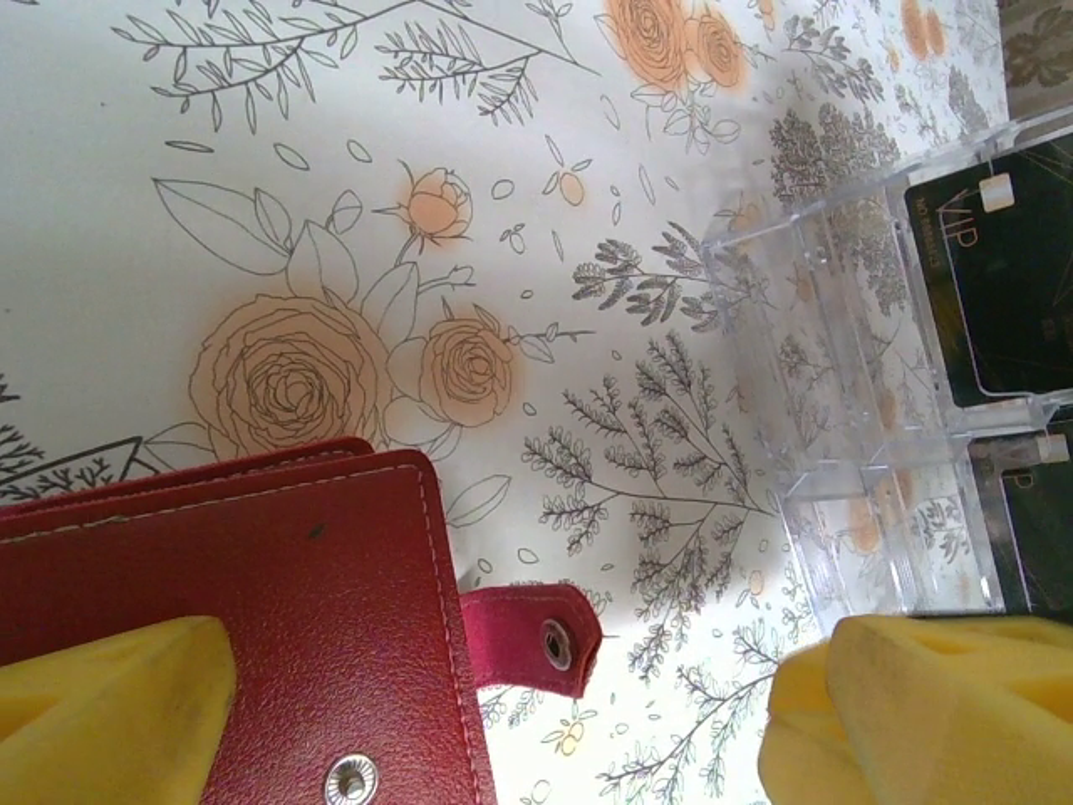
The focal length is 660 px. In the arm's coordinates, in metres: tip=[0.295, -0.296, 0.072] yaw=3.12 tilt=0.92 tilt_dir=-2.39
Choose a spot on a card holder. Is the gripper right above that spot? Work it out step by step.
Card holder: pixel (285, 621)
Where the gripper would land: (434, 615)
Error right in the picture ~ -0.025 m
Error up in the picture ~ 0.001 m
Picture right, in the arm's axes = (cos(yaw), sin(yaw)) = (cos(3.12), sin(3.12)) = (-1.000, 0.022)
Picture up, in the arm's axes = (-sin(yaw), cos(yaw)) = (-0.022, -1.000)
Move = error right * picture right + error up * picture up = -0.025 * (-1.000, 0.022) + 0.001 * (-0.022, -1.000) = (0.025, -0.002) m
Target = tip + move = (0.295, -0.296) + (0.025, -0.002) = (0.320, -0.298) m
Distance to move = sqrt(0.025**2 + (-0.002)**2) = 0.025 m
Lined up (within 0.02 m)? 0.025 >= 0.02, so no
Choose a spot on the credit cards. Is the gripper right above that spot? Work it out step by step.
Credit cards: pixel (990, 285)
Where the gripper would land: (434, 615)
Error right in the picture ~ 0.197 m
Error up in the picture ~ 0.090 m
Picture right, in the arm's axes = (cos(yaw), sin(yaw)) = (cos(3.12), sin(3.12)) = (-1.000, 0.022)
Picture up, in the arm's axes = (-sin(yaw), cos(yaw)) = (-0.022, -1.000)
Move = error right * picture right + error up * picture up = 0.197 * (-1.000, 0.022) + 0.090 * (-0.022, -1.000) = (-0.199, -0.086) m
Target = tip + move = (0.295, -0.296) + (-0.199, -0.086) = (0.096, -0.382) m
Distance to move = sqrt((-0.199)**2 + (-0.086)**2) = 0.217 m
Lined up (within 0.02 m)? 0.217 >= 0.02, so no
